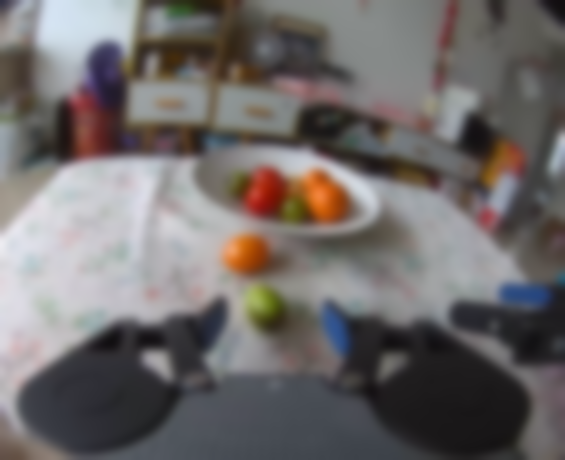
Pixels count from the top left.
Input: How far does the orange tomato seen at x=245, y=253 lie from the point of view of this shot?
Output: About 0.208 m.
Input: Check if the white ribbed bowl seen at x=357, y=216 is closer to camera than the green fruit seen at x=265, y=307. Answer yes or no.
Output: No.
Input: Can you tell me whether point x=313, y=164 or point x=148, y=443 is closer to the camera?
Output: Point x=148, y=443.
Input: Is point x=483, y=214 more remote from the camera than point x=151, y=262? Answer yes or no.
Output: Yes.
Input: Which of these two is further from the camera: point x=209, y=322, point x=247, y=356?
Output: Point x=247, y=356.
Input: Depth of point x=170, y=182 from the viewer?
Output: About 0.320 m.
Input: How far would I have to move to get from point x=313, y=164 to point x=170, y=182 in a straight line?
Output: About 0.199 m.
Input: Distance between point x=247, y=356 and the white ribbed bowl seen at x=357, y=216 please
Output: About 0.176 m.
